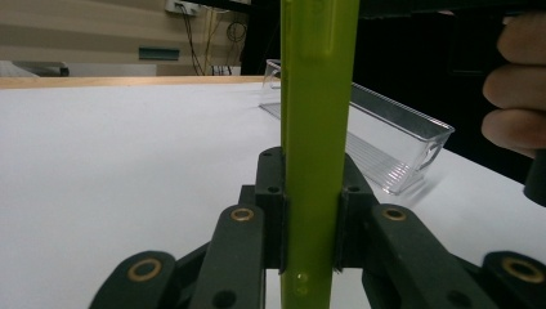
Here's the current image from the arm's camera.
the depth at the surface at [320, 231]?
81 millimetres from the camera.
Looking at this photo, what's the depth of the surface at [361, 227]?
The surface at [361, 227] sits about 80 millimetres away.
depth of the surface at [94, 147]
Roughly 258 millimetres from the viewpoint.
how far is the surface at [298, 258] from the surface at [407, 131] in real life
Estimated: 255 millimetres.
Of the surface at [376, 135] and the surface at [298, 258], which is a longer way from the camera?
The surface at [376, 135] is further.
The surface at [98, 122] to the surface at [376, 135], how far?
The distance is about 310 millimetres.
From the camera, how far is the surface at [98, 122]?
295 millimetres from the camera.
